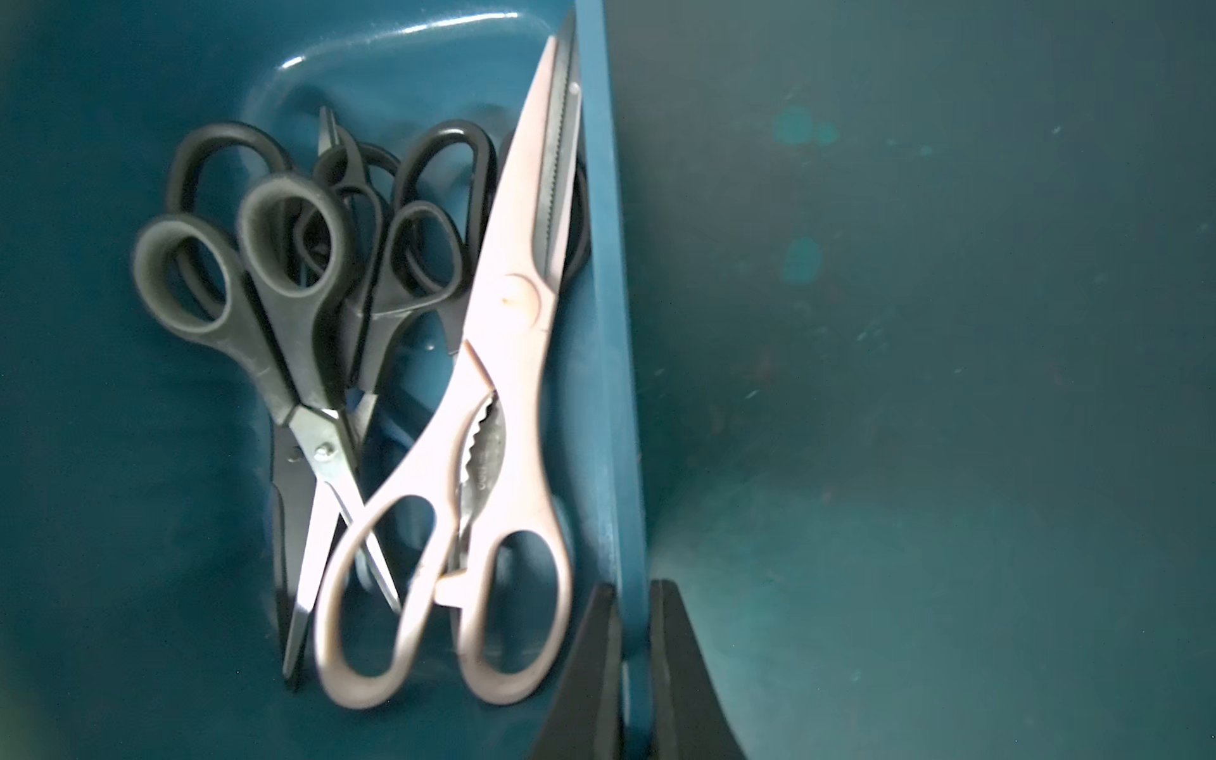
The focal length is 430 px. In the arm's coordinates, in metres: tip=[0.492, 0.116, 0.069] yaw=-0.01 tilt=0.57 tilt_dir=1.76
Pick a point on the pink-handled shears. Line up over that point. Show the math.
Pink-handled shears: pixel (506, 296)
Going straight down, the gripper lands at: (631, 622)
Error right in the picture: about -0.037 m
Error up in the picture: about 0.075 m
Picture right, in the arm's axes = (cos(yaw), sin(yaw)) = (cos(-0.01), sin(-0.01)) = (1.000, -0.010)
Picture up, in the arm's axes = (-sin(yaw), cos(yaw)) = (0.010, 1.000)
Move = error right * picture right + error up * picture up = -0.037 * (1.000, -0.010) + 0.075 * (0.010, 1.000) = (-0.036, 0.075) m
Goal = tip + move = (0.492, 0.116) + (-0.036, 0.075) = (0.456, 0.191) m
Length of the move = sqrt((-0.036)^2 + 0.075^2) = 0.083 m
Lined up to begin with (within 0.02 m)? 0.083 >= 0.02, so no
